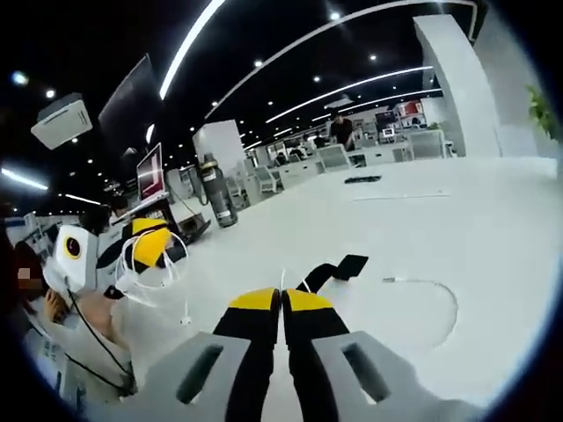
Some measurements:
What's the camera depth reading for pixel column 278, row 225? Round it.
Approximately 0.5 metres.
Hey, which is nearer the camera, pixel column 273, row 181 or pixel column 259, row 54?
Pixel column 259, row 54.
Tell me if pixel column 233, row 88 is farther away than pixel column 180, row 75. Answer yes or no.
Yes.
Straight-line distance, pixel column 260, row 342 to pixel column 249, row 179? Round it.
Approximately 3.9 metres.
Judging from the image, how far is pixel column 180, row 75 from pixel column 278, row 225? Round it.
Approximately 3.2 metres.
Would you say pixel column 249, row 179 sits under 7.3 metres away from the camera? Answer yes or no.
Yes.
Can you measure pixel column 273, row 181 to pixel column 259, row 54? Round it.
Approximately 2.3 metres.
